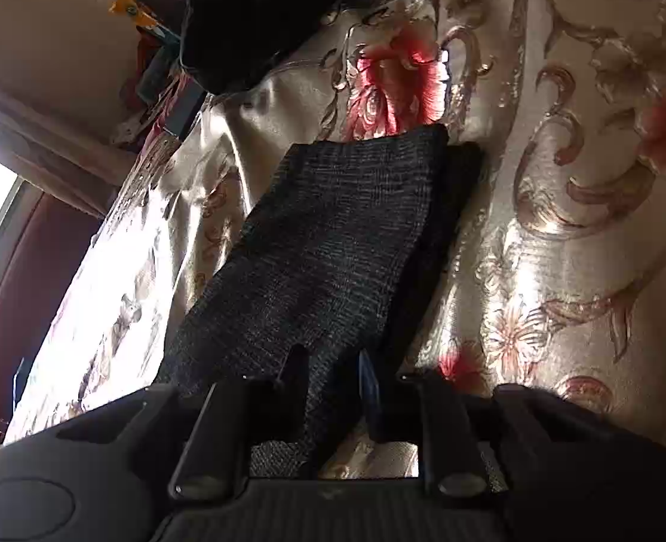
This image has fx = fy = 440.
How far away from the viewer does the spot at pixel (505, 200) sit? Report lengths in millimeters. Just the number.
142

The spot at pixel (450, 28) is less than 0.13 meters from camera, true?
No

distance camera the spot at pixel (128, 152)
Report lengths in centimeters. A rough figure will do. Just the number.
197

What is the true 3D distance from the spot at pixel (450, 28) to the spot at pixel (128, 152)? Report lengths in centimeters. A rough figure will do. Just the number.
212

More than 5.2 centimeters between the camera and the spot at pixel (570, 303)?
Yes

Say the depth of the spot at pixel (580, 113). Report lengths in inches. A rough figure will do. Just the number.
5

